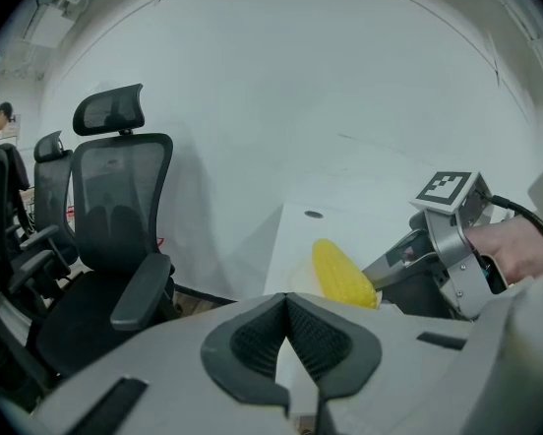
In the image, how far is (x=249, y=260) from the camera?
78.4 centimetres

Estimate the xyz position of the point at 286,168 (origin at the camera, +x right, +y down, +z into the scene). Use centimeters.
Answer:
(6.2, -20.5, 60.5)

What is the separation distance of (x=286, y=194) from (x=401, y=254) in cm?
54.5

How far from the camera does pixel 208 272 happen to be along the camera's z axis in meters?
0.865

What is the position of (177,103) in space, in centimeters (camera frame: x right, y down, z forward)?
(-46.7, -55.5, 57.0)

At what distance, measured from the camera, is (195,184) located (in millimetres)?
692

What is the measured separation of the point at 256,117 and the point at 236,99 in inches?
4.88

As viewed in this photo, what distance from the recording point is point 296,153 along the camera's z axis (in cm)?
57.9

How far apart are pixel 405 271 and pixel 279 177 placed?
569 mm

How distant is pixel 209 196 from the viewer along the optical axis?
70.0 centimetres

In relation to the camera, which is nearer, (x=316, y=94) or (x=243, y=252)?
(x=316, y=94)

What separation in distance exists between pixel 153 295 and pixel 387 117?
98.3 cm

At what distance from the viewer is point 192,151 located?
2.098 feet

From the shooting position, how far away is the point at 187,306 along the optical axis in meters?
0.896

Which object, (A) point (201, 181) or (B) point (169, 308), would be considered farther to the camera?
(A) point (201, 181)

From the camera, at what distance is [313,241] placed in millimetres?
334

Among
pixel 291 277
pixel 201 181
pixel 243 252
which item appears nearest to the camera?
pixel 291 277
